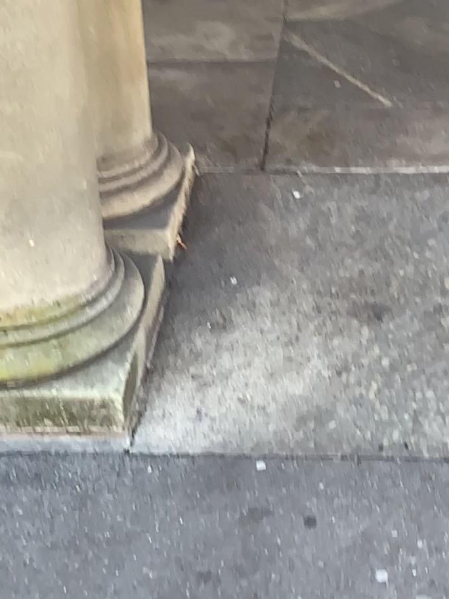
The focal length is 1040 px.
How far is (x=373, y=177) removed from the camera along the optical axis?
3.20 m

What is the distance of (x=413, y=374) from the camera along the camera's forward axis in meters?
2.40

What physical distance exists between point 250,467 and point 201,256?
32.8 inches

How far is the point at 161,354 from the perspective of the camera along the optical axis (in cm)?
250

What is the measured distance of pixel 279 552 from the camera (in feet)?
6.54

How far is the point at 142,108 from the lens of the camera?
2.83 meters

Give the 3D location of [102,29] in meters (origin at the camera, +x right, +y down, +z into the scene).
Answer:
(-0.28, -0.62, 2.36)

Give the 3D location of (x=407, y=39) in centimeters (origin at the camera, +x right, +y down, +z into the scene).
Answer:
(77, -109, 428)

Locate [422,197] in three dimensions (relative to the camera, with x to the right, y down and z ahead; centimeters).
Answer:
(59, -30, 309)

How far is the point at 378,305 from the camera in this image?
104 inches

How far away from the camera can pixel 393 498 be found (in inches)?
82.1

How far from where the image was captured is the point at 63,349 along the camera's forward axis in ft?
7.42

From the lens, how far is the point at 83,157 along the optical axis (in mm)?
2182
